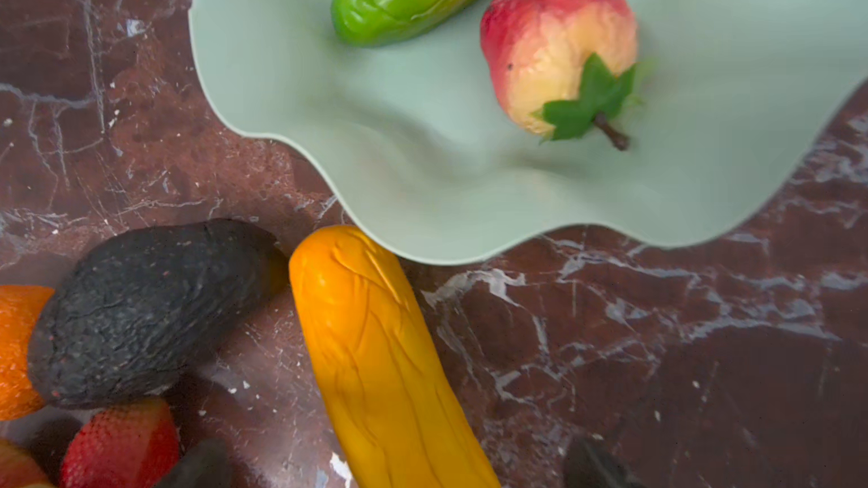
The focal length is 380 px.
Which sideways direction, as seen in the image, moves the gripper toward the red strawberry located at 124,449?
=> left
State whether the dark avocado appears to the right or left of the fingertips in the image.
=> left
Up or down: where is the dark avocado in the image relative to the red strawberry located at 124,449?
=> up
